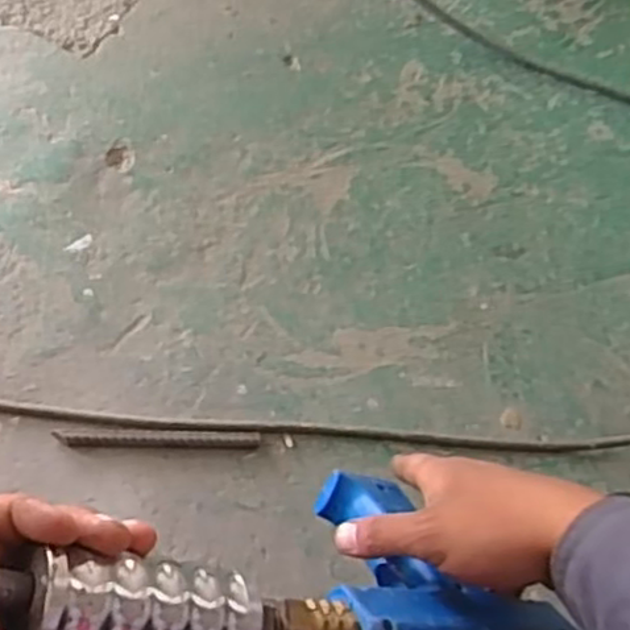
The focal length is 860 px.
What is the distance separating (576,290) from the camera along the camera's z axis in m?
1.029

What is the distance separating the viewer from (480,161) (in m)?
1.111

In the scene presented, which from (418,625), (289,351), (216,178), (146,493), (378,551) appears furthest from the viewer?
(216,178)

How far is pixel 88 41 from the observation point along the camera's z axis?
1.125 meters

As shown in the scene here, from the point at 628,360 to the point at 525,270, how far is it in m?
0.147

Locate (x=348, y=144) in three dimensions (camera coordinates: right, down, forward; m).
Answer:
(0.039, -0.215, 1.082)

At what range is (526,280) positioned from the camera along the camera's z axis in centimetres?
103.1

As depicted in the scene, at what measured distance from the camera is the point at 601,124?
1.187 metres

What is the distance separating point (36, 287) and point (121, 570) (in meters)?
0.643

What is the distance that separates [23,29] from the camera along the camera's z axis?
3.649 feet

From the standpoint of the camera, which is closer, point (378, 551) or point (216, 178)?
point (378, 551)

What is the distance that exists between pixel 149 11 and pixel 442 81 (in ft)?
1.364

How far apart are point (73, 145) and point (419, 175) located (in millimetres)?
433

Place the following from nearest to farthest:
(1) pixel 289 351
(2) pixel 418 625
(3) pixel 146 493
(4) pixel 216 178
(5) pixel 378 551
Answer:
(2) pixel 418 625 → (5) pixel 378 551 → (3) pixel 146 493 → (1) pixel 289 351 → (4) pixel 216 178

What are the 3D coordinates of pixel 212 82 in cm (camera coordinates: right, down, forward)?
(-13.7, -30.8, 111.4)

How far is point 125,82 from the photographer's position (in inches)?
43.23

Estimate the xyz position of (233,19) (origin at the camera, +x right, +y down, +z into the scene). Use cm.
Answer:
(-11.5, -41.4, 117.8)

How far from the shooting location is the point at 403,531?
0.470 meters

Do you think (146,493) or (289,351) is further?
(289,351)

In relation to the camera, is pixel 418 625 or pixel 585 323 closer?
pixel 418 625

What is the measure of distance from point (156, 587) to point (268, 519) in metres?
0.498

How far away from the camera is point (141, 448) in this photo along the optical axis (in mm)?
843

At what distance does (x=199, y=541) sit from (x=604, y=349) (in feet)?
1.634
